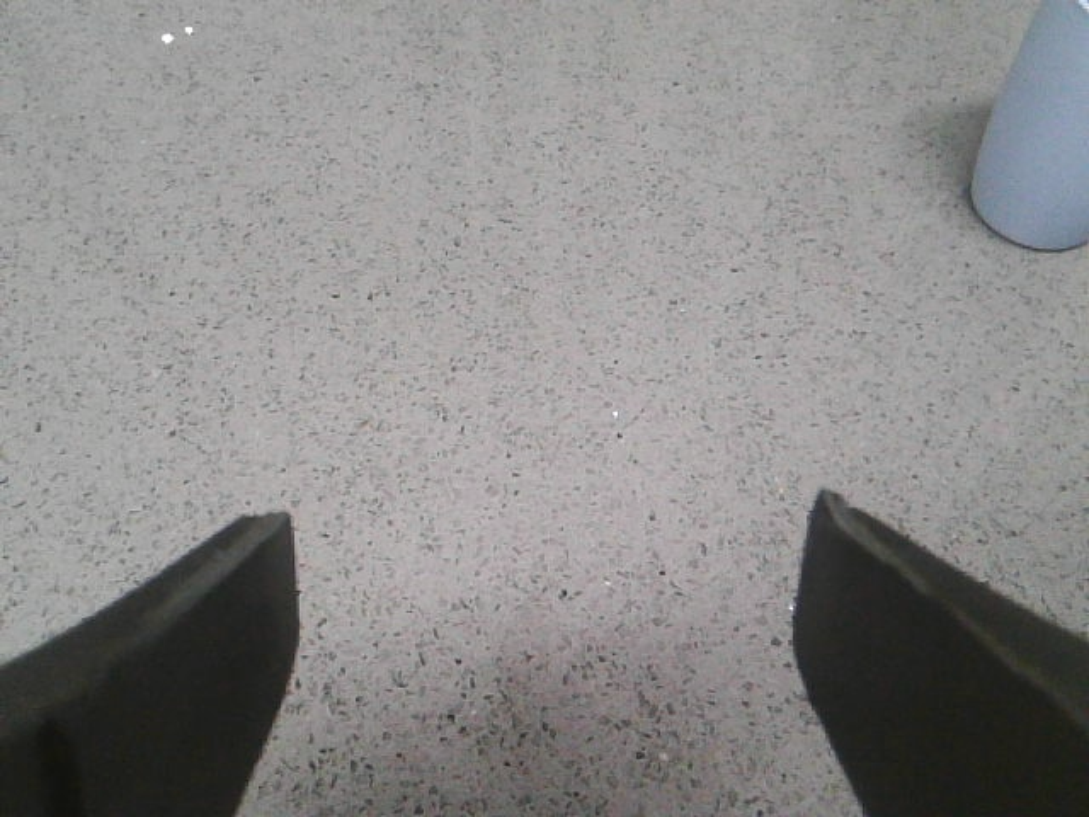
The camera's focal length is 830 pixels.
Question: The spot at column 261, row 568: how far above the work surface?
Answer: 17.2 centimetres.

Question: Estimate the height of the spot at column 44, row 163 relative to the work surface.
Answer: 0.0 centimetres.

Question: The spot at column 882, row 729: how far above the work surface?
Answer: 17.2 centimetres.

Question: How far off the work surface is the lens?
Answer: 26.8 centimetres.

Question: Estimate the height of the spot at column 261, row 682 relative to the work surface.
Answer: 16.5 centimetres.

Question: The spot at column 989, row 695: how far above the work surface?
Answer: 19.1 centimetres.

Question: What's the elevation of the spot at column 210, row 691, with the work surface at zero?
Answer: 17.8 centimetres.

